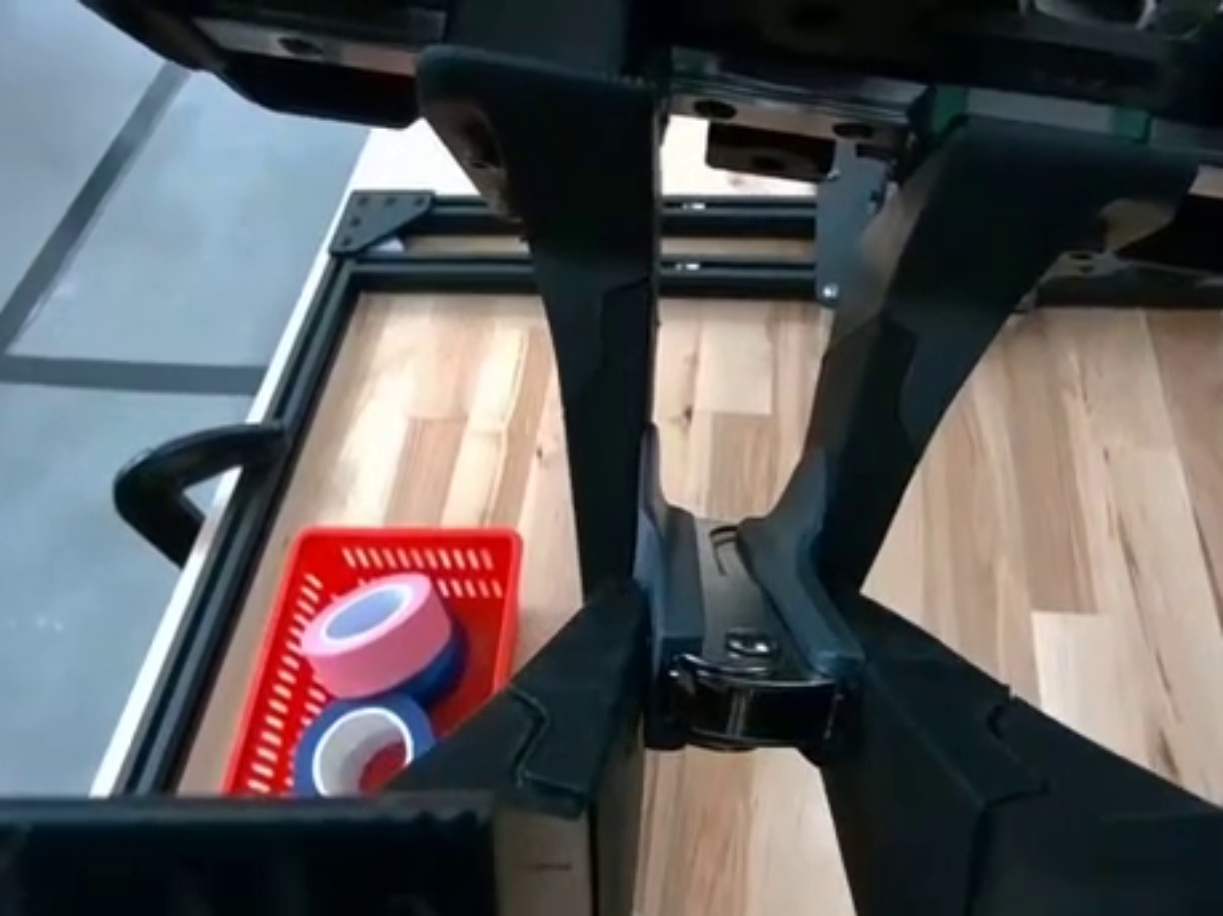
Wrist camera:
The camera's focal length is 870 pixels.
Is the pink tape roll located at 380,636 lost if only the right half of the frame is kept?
yes
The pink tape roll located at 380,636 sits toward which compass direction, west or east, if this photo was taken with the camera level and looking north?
west
